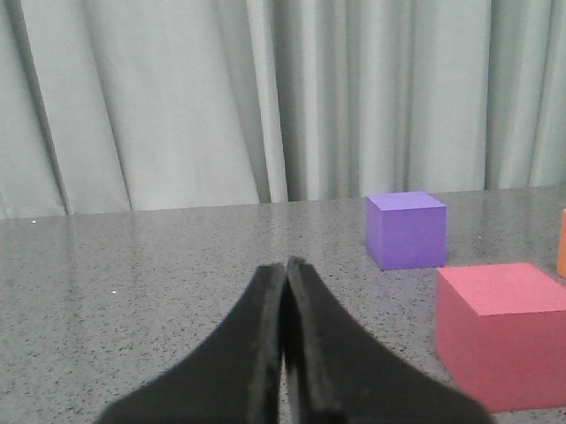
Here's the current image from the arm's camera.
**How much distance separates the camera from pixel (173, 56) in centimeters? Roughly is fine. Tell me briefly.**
62 cm from the camera.

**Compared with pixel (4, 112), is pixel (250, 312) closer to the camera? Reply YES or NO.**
YES

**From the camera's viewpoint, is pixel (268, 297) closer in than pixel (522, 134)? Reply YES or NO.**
YES

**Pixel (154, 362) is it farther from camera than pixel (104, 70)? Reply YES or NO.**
NO

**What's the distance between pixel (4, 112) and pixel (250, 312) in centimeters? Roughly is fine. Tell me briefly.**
Roughly 68 cm.

